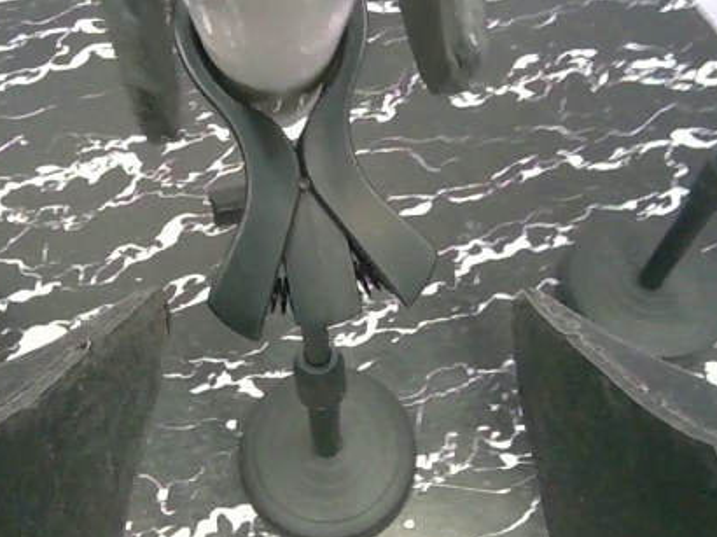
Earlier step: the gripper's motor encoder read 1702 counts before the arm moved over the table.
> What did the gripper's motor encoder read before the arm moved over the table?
It read 1702 counts.
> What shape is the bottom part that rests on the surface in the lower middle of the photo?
A round, flat disc
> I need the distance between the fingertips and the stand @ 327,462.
about 30.8 centimeters
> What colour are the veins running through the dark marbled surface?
The veins are white.
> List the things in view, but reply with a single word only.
Stands
